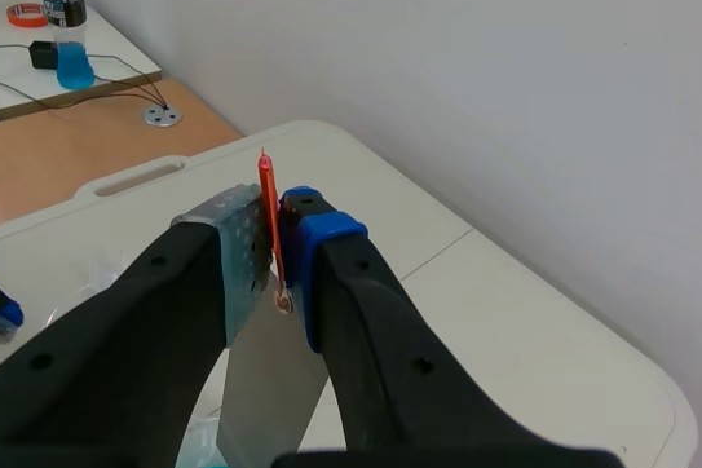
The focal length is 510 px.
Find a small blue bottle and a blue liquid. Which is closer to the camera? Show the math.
Small blue bottle: pixel (65, 7), depth ~ 90.4 cm
Blue liquid: pixel (74, 74), depth ~ 101.0 cm
Compare the depths: 90.4 < 101.0
Closer to the camera: small blue bottle
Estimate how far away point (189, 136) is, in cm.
98.5
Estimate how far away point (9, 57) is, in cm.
105.2
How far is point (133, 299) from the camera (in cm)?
7.7
